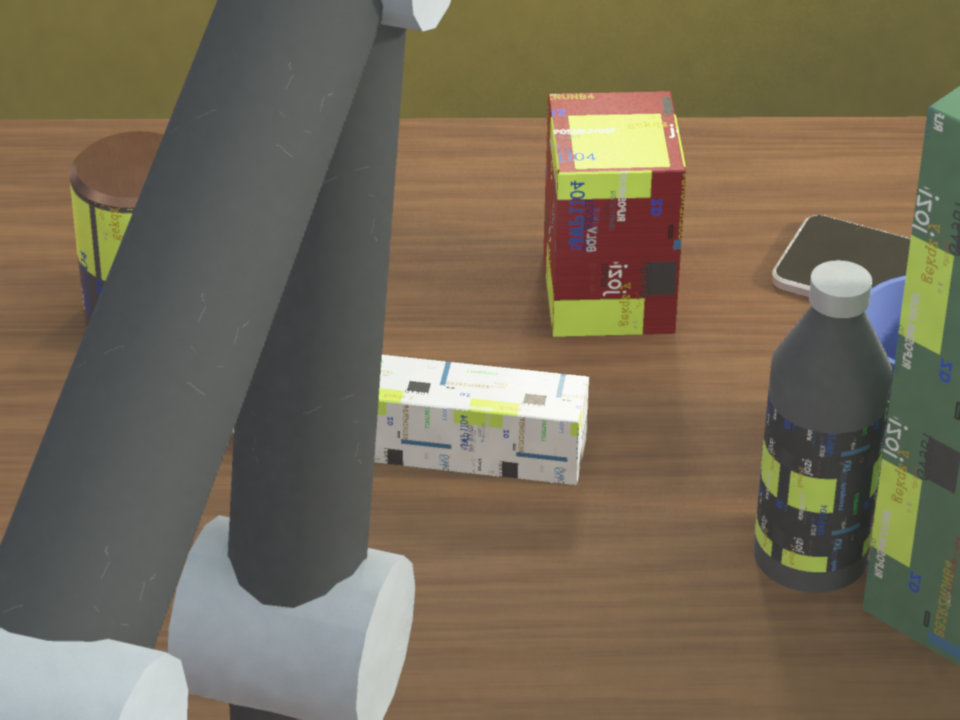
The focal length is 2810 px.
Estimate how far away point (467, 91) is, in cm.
219.4
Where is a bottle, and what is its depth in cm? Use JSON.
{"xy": [823, 438], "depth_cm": 141.3}
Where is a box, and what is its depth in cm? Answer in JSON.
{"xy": [613, 213], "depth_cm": 159.2}
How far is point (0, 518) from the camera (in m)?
1.52
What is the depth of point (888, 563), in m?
1.44
